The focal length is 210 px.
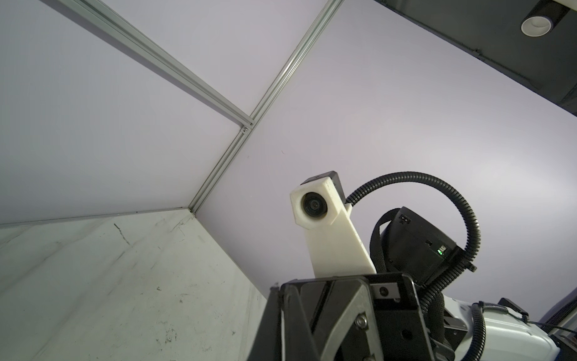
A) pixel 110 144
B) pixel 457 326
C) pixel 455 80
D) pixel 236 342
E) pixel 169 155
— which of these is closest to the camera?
pixel 457 326

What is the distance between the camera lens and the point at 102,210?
52.1 cm

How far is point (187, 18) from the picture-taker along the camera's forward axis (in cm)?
39.9

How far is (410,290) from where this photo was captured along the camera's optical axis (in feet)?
0.476

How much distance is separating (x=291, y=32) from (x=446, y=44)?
47.9 centimetres

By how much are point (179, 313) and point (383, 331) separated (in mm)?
471

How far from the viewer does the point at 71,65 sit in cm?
32.2

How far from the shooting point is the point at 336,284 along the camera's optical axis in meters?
0.145

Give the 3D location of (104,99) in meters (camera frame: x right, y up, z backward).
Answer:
(-0.341, 0.140, -0.386)

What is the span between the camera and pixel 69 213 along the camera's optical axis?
0.460m

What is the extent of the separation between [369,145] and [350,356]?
64.9cm

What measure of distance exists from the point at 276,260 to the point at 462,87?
78.4 centimetres

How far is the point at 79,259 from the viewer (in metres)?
0.404

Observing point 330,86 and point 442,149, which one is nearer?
point 442,149

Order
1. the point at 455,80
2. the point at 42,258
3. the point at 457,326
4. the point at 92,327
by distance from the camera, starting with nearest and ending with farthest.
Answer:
the point at 457,326 → the point at 92,327 → the point at 42,258 → the point at 455,80

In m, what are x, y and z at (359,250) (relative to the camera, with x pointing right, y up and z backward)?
(0.054, -0.050, -0.162)

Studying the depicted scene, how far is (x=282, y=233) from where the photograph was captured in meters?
0.761

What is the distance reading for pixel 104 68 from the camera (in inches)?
14.06

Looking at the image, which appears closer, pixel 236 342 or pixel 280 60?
pixel 236 342

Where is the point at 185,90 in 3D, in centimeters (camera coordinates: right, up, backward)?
(-24.9, 20.4, -50.5)

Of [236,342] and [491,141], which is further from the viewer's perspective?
[491,141]

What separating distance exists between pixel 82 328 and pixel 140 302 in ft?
0.313

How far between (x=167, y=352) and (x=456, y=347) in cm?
45.1
